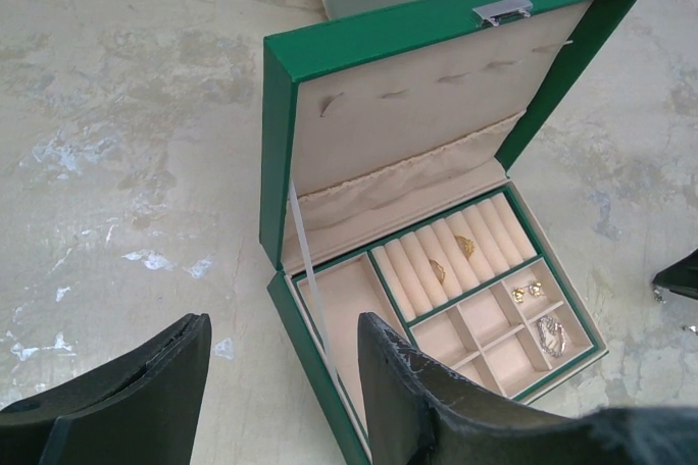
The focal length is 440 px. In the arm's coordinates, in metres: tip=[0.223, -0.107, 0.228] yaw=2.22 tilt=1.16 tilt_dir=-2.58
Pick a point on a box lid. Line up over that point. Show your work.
Box lid: pixel (399, 79)
Where the gripper would land: (241, 364)
Error right in the picture ≈ 0.065 m
Error up in the picture ≈ 0.137 m
Picture right, in the arm's axes = (cos(yaw), sin(yaw)) = (cos(2.22), sin(2.22)) = (-0.605, 0.797)
Picture up, in the arm's axes = (-sin(yaw), cos(yaw)) = (-0.797, -0.605)
Move = error right × picture right + error up × picture up = 0.065 × (-0.605, 0.797) + 0.137 × (-0.797, -0.605) = (-0.149, -0.031) m
Goal = tip + move = (0.223, -0.107) + (-0.149, -0.031) = (0.074, -0.138) m
Length of the move = √((-0.149)² + (-0.031)²) = 0.152 m
Lined up already (within 0.02 m)? 0.152 ≥ 0.02, so no
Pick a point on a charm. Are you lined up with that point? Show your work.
Charm: pixel (465, 242)
Where the gripper would land: (241, 364)
Error right in the picture ≈ 0.173 m
Error up in the picture ≈ 0.095 m
Picture right, in the arm's axes = (cos(yaw), sin(yaw)) = (cos(2.22), sin(2.22)) = (-0.605, 0.797)
Picture up, in the arm's axes = (-sin(yaw), cos(yaw)) = (-0.797, -0.605)
Move = error right × picture right + error up × picture up = 0.173 × (-0.605, 0.797) + 0.095 × (-0.797, -0.605) = (-0.180, 0.080) m
Goal = tip + move = (0.223, -0.107) + (-0.180, 0.080) = (0.043, -0.027) m
Length of the move = √((-0.180)² + 0.080²) = 0.197 m
Lined up (within 0.02 m)? 0.197 ≥ 0.02, so no
